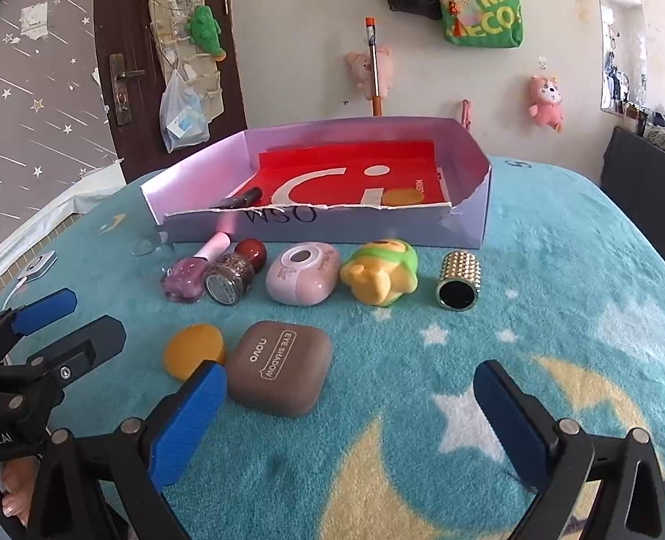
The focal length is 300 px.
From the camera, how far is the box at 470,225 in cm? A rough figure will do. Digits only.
20
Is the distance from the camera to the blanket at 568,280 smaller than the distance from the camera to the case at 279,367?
No
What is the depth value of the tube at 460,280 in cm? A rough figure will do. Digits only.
15
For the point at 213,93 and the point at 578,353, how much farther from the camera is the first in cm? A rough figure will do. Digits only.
93
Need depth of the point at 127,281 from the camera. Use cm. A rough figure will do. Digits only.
24
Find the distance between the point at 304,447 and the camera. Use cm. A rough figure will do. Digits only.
11
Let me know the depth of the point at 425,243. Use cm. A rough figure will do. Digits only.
22
